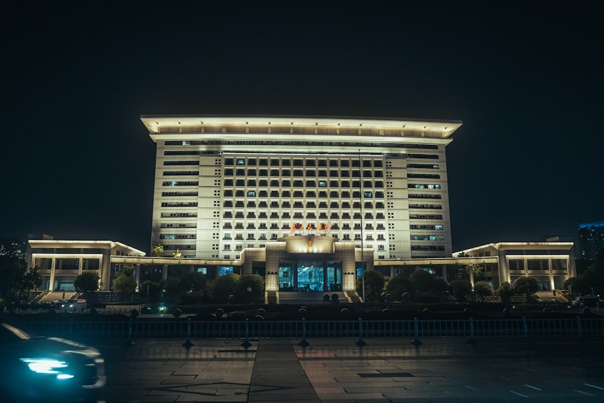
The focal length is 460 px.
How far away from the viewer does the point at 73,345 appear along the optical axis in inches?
461

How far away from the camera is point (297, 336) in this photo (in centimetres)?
2736

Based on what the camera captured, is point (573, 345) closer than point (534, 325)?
Yes

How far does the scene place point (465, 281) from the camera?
78.1 metres

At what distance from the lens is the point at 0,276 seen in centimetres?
6272

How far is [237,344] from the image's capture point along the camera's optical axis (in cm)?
2344

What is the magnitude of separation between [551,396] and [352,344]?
12.1m

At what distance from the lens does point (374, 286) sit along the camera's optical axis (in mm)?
76688

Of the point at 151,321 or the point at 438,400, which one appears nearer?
the point at 438,400

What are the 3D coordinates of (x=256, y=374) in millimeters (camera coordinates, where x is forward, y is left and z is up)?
(15578, 1559, -5906)

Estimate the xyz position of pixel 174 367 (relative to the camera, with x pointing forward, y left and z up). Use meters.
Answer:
(16.97, 4.76, -6.19)

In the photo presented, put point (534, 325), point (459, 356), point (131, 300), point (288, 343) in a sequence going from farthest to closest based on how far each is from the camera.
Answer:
1. point (131, 300)
2. point (534, 325)
3. point (288, 343)
4. point (459, 356)

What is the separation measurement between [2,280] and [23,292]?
16654 mm

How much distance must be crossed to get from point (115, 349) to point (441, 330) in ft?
58.6

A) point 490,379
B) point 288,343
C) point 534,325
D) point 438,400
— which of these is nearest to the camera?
point 438,400

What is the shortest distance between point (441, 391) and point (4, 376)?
35.9 ft

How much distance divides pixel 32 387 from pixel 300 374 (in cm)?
833

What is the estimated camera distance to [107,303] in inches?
2953

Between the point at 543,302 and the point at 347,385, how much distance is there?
7128 cm

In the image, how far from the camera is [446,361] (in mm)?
18562

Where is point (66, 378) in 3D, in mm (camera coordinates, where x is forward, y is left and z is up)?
(10414, 5391, -4045)

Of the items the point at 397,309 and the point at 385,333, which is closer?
the point at 385,333

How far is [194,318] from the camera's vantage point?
30344 mm
